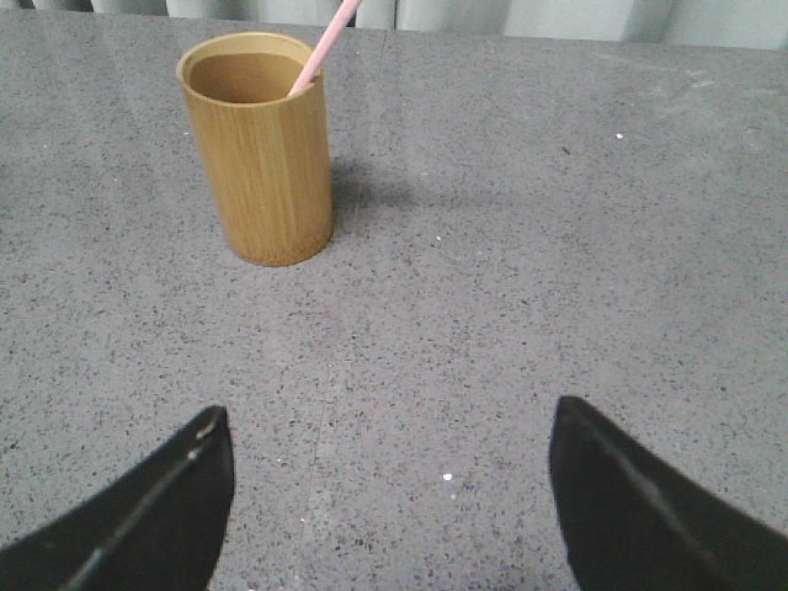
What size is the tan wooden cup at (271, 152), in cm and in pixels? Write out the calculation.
Real size: about 14.5 cm
Edges: (237, 34), (302, 259)
Apparent size = sqrt((302 - 237)^2 + (259 - 34)^2) = 234 px
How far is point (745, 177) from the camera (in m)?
0.49
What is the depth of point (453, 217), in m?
0.46
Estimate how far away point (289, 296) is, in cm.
40.3
